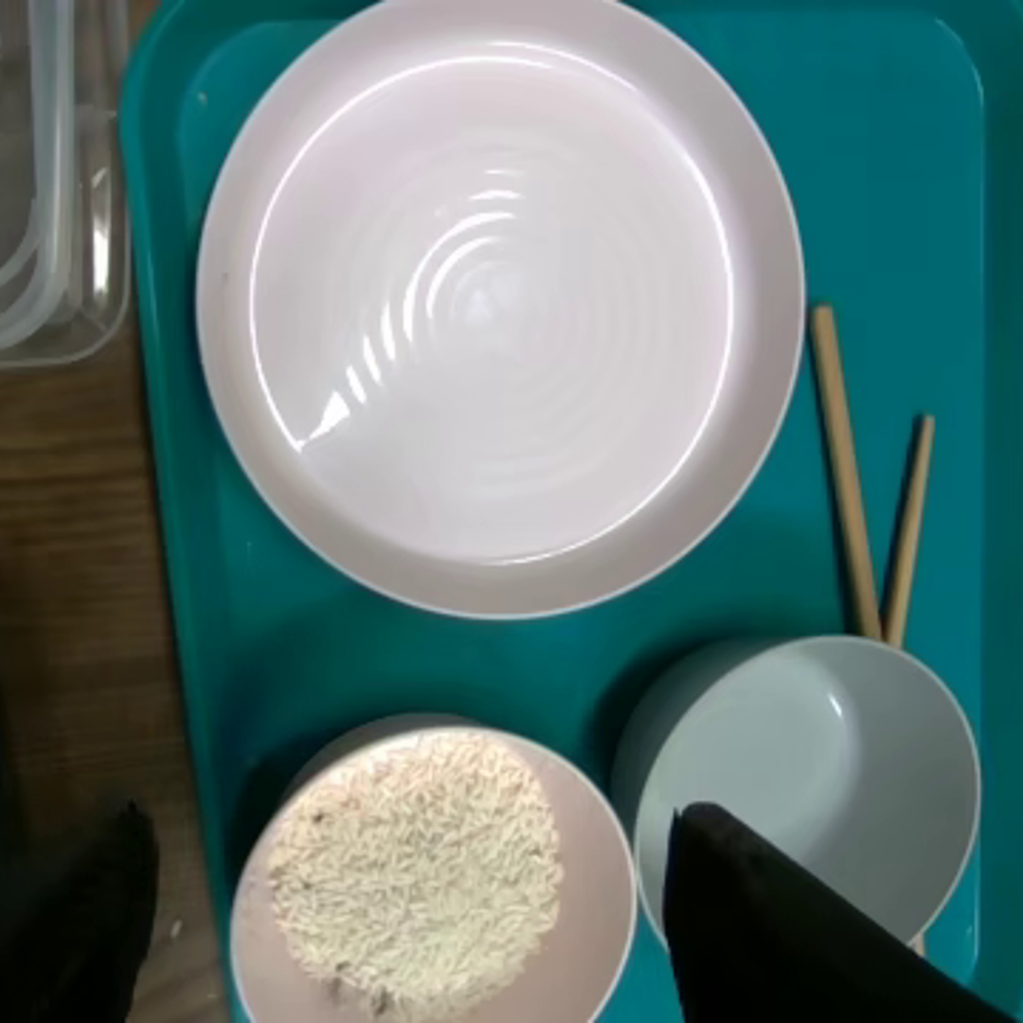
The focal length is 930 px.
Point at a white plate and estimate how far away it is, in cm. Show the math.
Pixel: (504, 265)
Edges: (200, 308), (802, 308)
Apparent size = 802 − 200 = 602 px
Physical size ≈ 18.7 cm
Distance = focal length × physical size ÷ apparent size = 930 × 18.7 ÷ 602 = 28.9 cm
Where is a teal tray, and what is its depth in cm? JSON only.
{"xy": [896, 89], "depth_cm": 31.1}
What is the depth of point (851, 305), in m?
0.318
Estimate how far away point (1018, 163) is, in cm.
31.7
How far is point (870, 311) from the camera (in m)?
0.319
